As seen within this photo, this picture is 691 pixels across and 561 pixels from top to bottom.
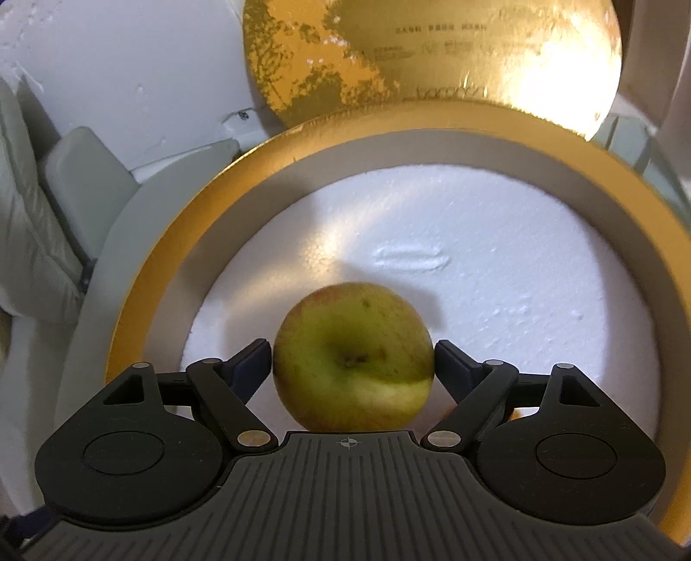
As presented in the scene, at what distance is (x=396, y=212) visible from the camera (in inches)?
9.10

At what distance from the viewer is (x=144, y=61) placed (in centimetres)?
27.9

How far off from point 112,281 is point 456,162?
370 mm

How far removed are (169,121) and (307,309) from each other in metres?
0.41

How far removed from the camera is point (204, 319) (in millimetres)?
236

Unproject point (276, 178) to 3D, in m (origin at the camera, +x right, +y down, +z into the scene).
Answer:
(-0.057, -0.072, 0.229)

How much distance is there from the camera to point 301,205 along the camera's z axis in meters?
0.25

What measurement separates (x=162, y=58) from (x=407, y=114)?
32.7 centimetres

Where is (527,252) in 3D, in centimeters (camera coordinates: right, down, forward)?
(11.6, -1.5, 19.3)

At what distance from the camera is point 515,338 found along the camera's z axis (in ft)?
0.56

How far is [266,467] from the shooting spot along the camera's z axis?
49 mm

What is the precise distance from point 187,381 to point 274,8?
0.33 metres

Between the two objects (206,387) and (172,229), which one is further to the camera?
(172,229)

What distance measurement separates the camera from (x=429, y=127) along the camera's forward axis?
8.07 inches

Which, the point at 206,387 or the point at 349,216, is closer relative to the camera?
the point at 206,387

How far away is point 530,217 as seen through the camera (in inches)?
7.97

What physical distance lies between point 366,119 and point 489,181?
10.2 cm

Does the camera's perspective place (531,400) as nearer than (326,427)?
Yes

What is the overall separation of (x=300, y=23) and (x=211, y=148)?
0.656ft

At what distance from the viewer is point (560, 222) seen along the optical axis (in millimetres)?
195

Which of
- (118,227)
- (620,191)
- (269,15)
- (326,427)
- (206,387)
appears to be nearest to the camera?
(206,387)

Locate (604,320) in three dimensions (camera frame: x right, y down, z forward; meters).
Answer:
(0.158, 0.029, 0.156)

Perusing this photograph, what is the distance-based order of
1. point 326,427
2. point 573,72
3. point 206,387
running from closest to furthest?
point 206,387 → point 326,427 → point 573,72
